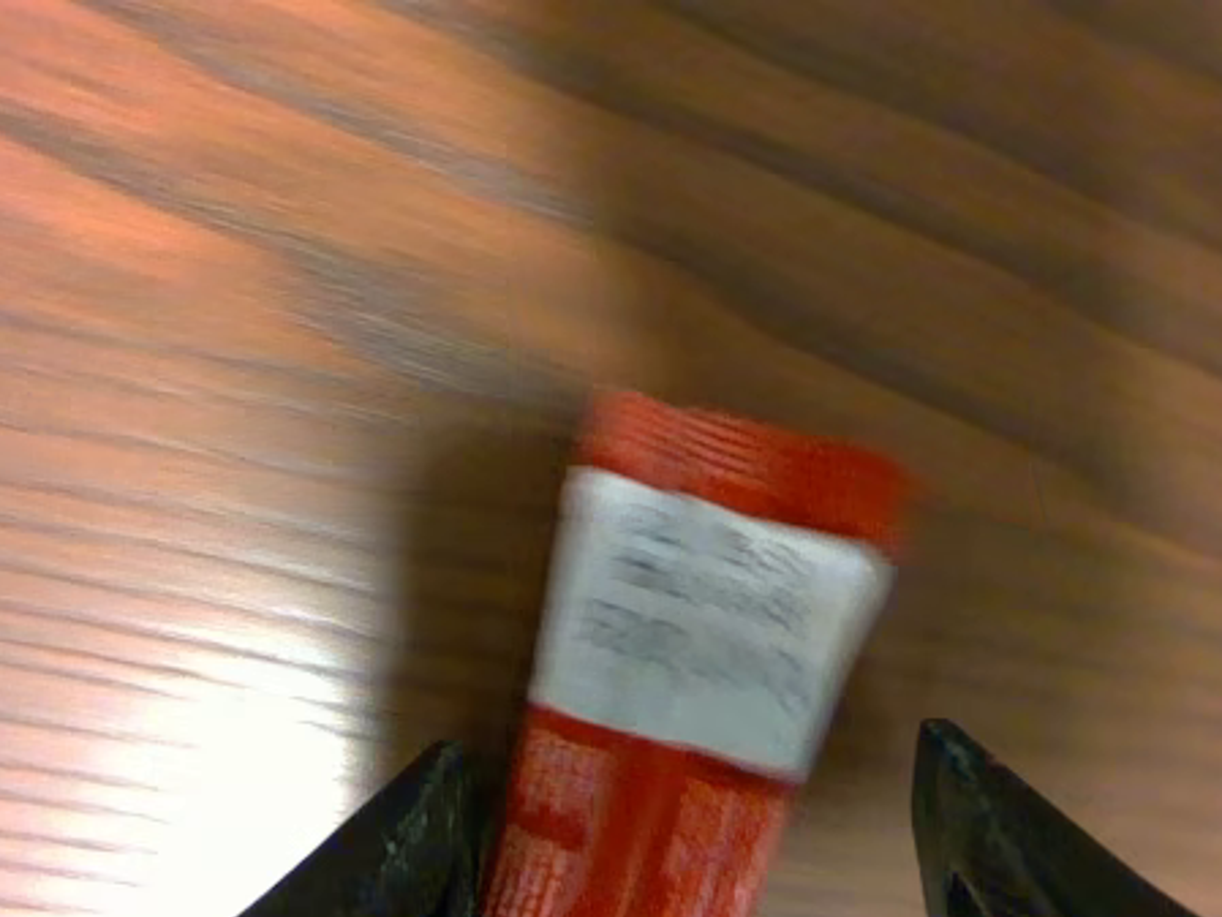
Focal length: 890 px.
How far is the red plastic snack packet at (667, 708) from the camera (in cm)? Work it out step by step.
Actual size ≈ 3.1 cm
Opposite edges: (532, 682), (818, 739)
Size in pixels = √((818 - 532)² + (739 - 682)²) = 292 px
Distance from the camera = focal length · actual size / size in pixels = 890 · 3.1 / 292 = 9.4 cm
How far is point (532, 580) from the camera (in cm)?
9.8
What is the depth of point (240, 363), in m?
0.093
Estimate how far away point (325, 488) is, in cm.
9.5
